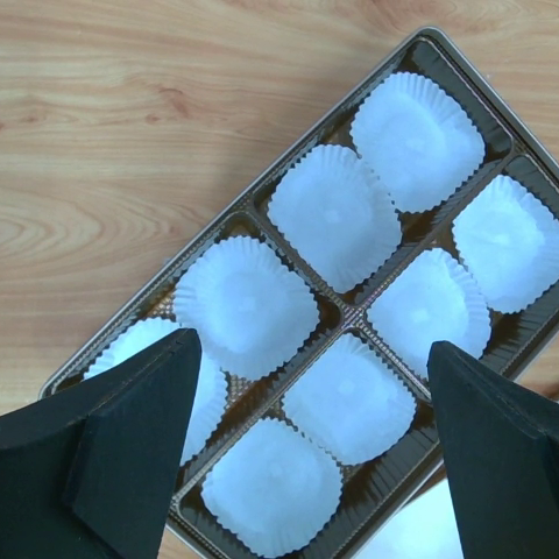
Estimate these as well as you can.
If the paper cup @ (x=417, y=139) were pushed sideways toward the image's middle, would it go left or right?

left

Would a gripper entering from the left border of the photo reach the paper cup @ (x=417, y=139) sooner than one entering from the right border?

no

